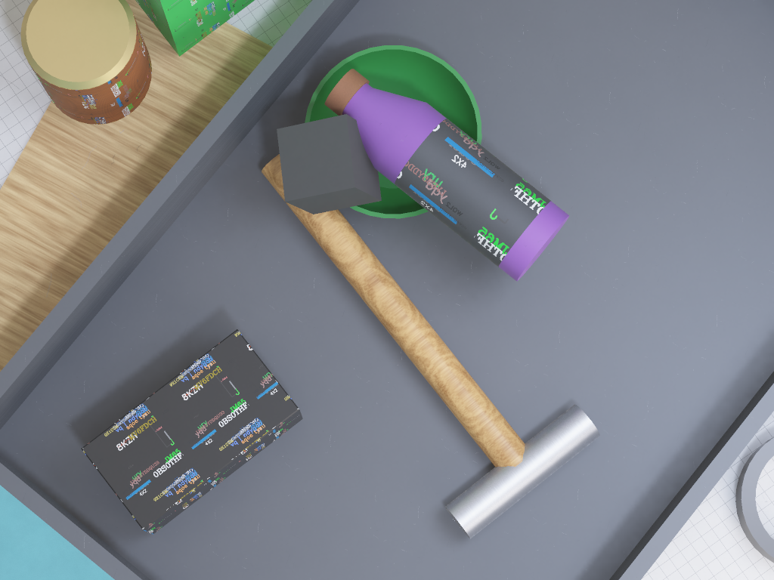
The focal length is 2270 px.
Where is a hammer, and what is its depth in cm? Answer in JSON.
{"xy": [448, 378], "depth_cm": 150.1}
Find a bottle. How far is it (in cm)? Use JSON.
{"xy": [450, 174], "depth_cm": 144.4}
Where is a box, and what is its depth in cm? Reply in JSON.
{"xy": [193, 433], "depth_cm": 145.2}
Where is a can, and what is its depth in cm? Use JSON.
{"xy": [88, 57], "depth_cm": 144.8}
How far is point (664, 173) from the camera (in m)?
1.548
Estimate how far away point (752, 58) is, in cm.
156.0
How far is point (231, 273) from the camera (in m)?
1.537
